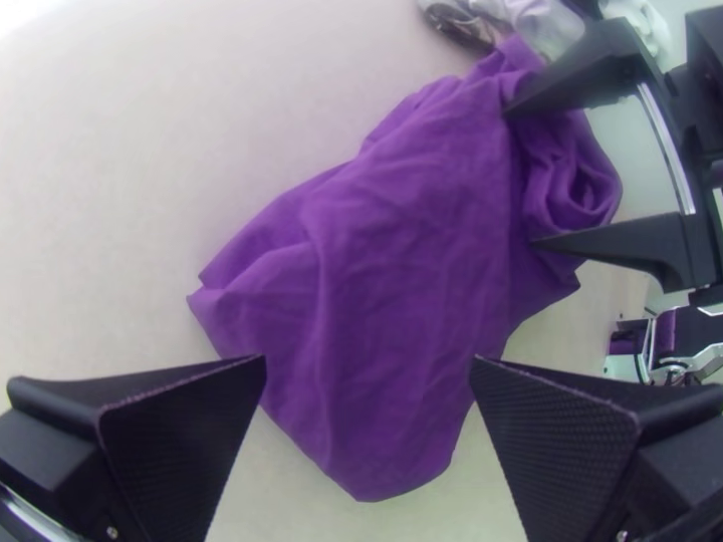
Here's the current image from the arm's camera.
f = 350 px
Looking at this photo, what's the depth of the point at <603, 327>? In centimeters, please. around 36.4cm
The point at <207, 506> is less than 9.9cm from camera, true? yes
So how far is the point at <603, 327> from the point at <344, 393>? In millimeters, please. around 390mm
